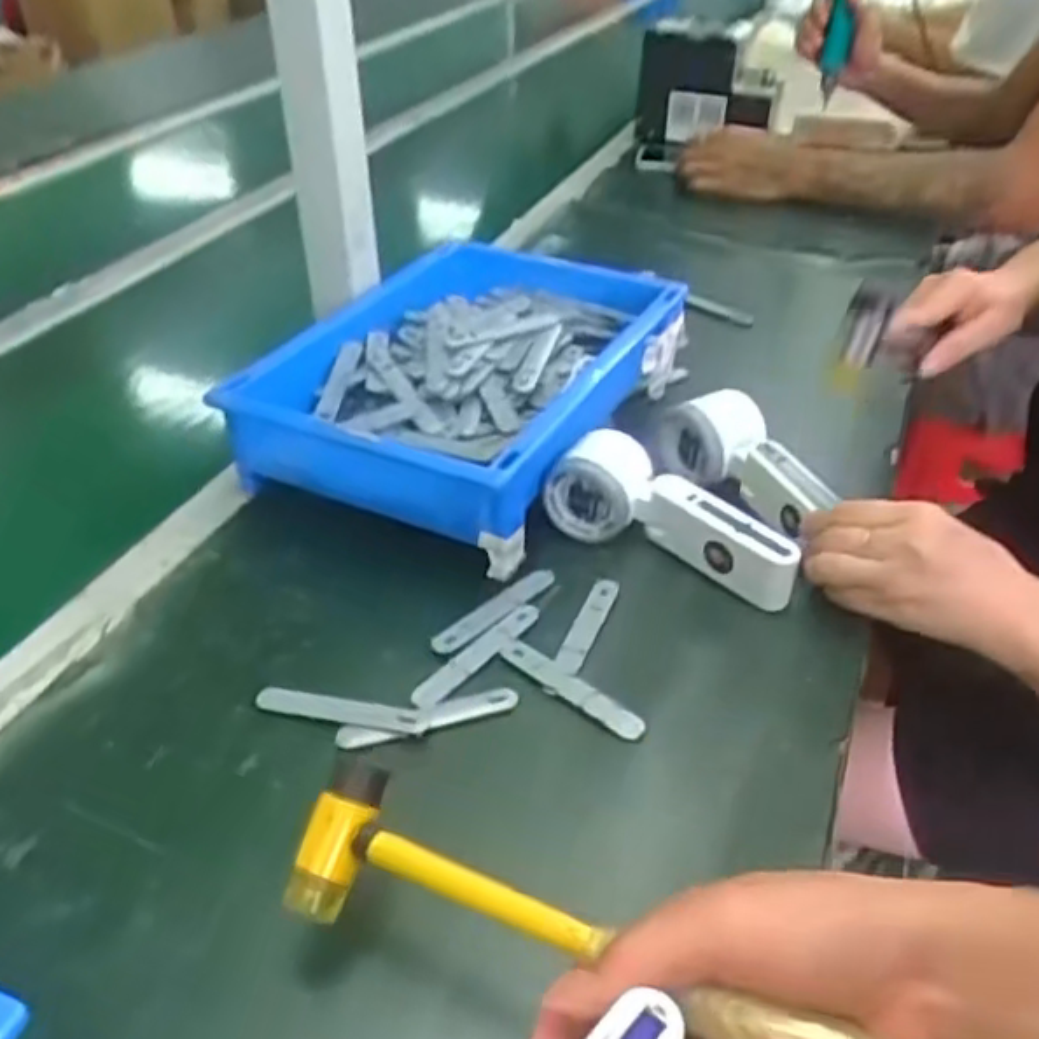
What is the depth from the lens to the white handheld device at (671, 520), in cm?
62.6
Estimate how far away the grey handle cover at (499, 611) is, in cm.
59.3
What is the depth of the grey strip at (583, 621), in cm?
57.4
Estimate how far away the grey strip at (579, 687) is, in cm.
53.6
